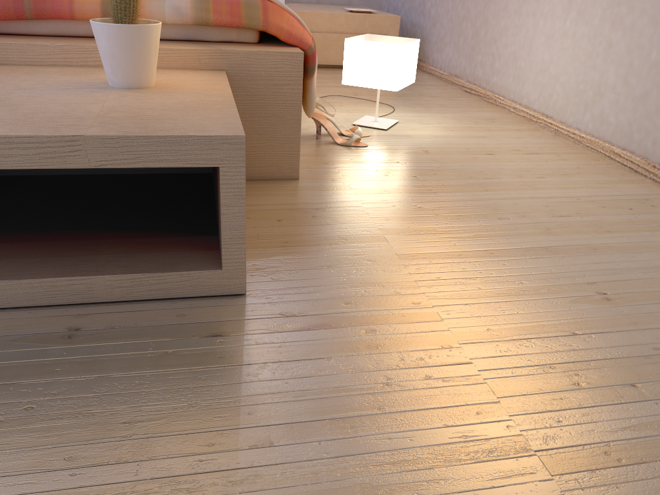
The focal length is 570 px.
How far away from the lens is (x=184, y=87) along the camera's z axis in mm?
1265

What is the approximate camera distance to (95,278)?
99cm

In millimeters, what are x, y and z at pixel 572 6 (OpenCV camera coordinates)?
(963, -958, 2269)

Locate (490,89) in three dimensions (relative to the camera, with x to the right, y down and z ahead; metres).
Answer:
(0.82, -0.81, 2.93)

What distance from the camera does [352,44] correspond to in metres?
2.14

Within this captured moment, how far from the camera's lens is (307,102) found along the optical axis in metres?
1.67

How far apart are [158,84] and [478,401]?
3.12ft

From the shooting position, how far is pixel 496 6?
2.84 m

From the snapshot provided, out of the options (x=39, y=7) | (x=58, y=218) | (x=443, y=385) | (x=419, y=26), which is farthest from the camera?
(x=419, y=26)

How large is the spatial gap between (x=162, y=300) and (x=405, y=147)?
125cm

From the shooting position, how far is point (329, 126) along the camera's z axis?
2.06 m

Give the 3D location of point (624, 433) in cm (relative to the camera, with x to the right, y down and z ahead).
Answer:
(41, 26, 80)

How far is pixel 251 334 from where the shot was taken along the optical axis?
0.96 m

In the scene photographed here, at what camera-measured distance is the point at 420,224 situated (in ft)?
4.69

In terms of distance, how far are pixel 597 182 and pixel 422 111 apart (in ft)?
3.32

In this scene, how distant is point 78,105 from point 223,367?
572mm

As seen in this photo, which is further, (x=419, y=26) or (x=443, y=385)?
(x=419, y=26)

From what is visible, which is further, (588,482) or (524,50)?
(524,50)

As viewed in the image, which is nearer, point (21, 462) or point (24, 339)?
point (21, 462)

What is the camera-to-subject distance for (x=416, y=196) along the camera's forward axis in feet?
5.29

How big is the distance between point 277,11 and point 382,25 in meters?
2.18

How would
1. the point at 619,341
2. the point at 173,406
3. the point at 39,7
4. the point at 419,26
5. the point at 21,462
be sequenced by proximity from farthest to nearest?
the point at 419,26 → the point at 39,7 → the point at 619,341 → the point at 173,406 → the point at 21,462

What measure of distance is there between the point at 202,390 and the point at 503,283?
25.9 inches
